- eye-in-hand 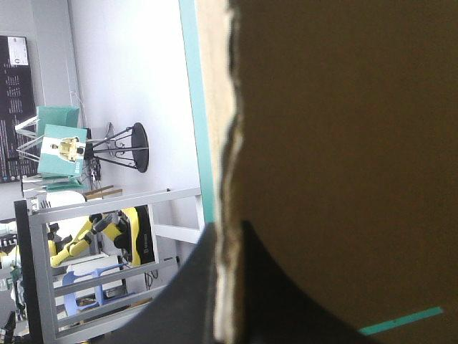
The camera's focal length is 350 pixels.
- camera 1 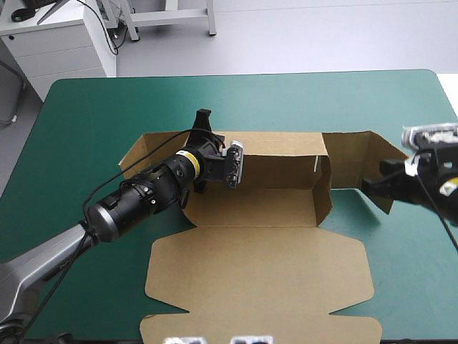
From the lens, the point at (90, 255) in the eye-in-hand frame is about 3.69 metres away.
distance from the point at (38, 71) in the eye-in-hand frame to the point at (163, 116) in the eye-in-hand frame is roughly 2.29 metres
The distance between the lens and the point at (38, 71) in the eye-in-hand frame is 4.18 metres.
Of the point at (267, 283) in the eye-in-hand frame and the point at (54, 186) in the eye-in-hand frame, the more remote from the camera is the point at (54, 186) in the eye-in-hand frame.
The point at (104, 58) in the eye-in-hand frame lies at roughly 3.83 metres from the camera.
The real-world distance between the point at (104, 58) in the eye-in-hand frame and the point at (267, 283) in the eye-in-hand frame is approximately 4.11 metres.
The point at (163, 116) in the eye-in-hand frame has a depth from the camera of 2.80 metres.
